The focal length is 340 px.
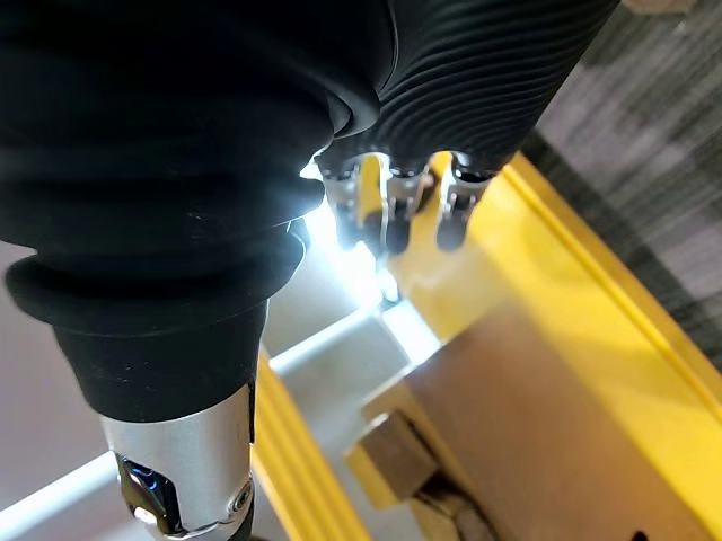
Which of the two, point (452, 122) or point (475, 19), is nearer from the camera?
point (475, 19)

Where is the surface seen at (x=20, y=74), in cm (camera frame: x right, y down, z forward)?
(-3.7, -2.3, 3.7)

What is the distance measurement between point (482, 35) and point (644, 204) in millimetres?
744

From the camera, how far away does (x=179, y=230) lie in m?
0.05

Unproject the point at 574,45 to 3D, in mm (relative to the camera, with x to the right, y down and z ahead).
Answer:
(45, -49, 69)

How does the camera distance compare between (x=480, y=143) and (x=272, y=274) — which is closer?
(x=272, y=274)

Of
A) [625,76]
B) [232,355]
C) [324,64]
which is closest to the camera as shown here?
[324,64]

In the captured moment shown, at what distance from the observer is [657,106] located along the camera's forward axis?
536 millimetres

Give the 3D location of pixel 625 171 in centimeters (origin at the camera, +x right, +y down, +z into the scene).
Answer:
(49.0, -20.4, 61.0)

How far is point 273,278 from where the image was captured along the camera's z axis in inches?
2.71

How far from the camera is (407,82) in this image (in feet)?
0.25

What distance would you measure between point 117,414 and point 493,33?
0.357 ft

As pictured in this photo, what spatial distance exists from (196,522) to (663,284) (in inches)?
33.06

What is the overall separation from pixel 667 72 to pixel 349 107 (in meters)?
0.72

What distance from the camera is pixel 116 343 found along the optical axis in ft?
0.20

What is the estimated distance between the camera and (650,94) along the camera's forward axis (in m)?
0.54

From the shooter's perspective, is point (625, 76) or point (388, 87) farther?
point (625, 76)

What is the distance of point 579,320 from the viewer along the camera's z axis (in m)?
0.57

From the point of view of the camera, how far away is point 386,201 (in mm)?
161

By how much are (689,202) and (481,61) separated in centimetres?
72.8

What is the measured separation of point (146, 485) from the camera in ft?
0.27

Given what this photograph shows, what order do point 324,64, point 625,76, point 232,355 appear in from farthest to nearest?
point 625,76 > point 232,355 > point 324,64

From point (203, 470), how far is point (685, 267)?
82.1 cm
